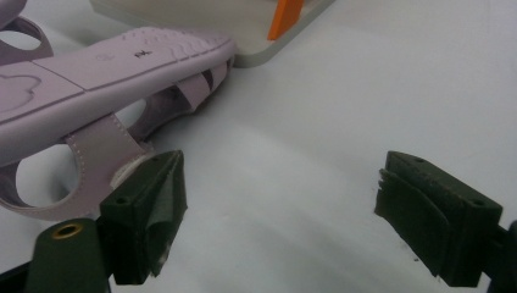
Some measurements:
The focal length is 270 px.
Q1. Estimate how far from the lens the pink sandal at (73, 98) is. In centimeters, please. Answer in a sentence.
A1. Relative to the camera, the pink sandal at (73, 98) sits at a depth of 11.1 cm.

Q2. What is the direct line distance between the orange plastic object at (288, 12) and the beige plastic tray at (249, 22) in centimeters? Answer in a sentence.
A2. The real-world distance between the orange plastic object at (288, 12) and the beige plastic tray at (249, 22) is approximately 4.7 cm.

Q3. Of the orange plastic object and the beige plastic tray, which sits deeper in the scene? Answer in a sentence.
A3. Between the orange plastic object and the beige plastic tray, the more distant from the lens is the beige plastic tray.

